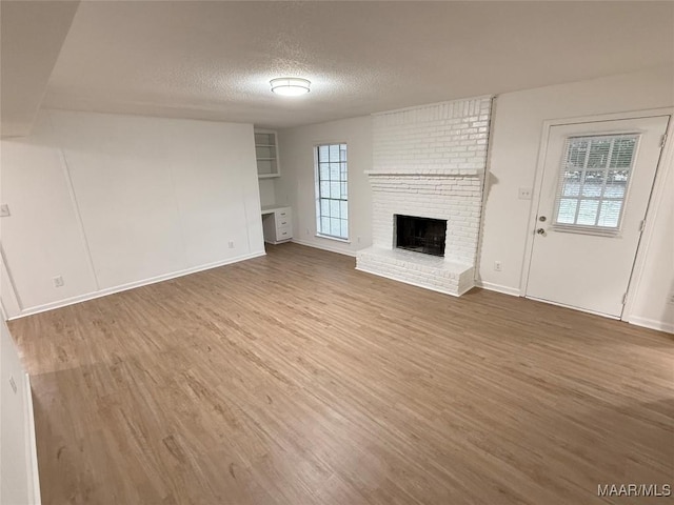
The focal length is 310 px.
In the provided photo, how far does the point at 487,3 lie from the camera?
1491 millimetres

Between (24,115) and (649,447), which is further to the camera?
(24,115)

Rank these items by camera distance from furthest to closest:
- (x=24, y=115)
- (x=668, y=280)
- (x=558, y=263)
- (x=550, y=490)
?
(x=558, y=263) > (x=668, y=280) > (x=24, y=115) > (x=550, y=490)

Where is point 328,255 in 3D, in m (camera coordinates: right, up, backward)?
(-0.17, -0.05, -5.86)

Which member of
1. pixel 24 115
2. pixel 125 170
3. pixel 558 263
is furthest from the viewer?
pixel 125 170

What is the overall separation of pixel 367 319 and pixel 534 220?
2227 mm

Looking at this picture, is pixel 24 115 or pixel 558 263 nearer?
pixel 24 115

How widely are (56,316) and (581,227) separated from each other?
600 cm

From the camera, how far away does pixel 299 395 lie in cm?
229

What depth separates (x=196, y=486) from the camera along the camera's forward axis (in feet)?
5.39

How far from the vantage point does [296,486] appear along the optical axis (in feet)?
5.35

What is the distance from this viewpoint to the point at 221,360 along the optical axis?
2723mm

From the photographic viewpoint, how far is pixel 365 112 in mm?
4512

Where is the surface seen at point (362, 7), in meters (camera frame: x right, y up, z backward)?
(0.12, 1.19, -1.50)

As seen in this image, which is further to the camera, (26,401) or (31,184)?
(31,184)

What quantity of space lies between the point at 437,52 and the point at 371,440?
2576 mm

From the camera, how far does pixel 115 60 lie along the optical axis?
2078mm

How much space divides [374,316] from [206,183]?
345 centimetres

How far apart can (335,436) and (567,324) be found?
2688 millimetres

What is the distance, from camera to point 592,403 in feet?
7.00

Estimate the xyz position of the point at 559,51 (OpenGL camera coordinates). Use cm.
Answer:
(156, 141, -216)

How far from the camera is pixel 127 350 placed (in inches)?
114

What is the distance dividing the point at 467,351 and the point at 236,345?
6.97 ft
